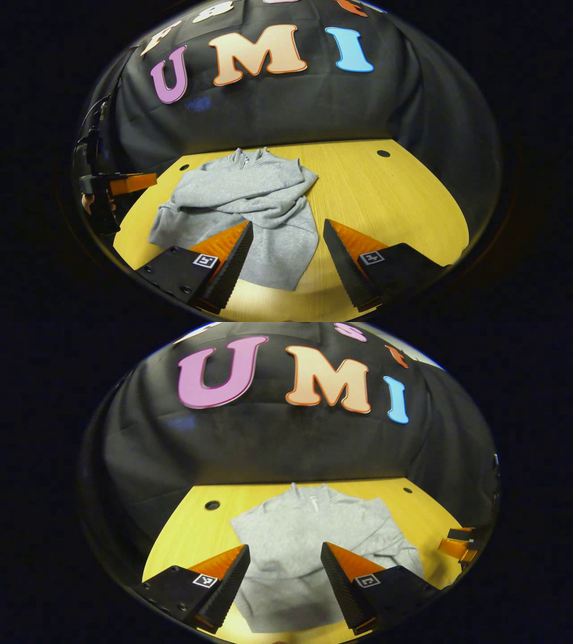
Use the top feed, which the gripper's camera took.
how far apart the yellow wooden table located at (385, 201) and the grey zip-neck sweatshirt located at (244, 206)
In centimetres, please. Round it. 33 centimetres
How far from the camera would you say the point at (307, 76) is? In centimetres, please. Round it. 44 centimetres
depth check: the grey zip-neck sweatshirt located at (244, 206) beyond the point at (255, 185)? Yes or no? no
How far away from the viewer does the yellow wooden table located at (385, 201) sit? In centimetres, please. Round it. 28 centimetres
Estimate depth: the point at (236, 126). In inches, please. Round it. 23 inches
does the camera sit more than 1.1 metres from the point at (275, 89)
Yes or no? no
